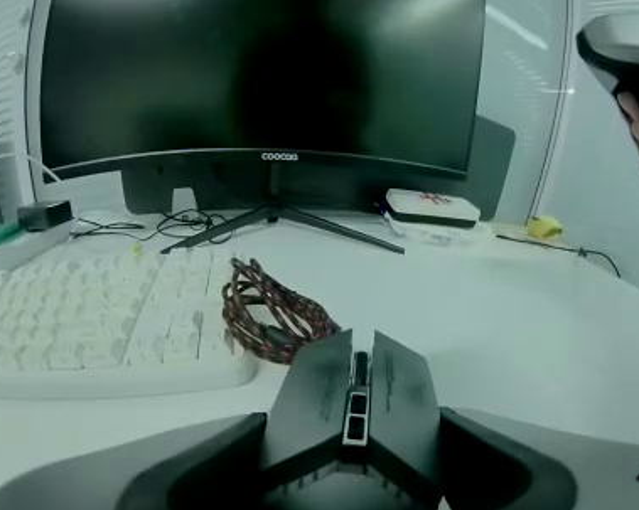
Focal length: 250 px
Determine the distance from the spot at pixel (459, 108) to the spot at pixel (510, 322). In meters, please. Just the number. 0.340
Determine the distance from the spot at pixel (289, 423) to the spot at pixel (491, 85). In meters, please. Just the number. 0.760
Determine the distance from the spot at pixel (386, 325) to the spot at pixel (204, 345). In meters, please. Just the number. 0.136
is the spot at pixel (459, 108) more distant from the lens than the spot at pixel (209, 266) yes
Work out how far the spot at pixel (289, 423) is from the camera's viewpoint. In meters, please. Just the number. 0.085
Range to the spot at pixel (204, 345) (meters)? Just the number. 0.132
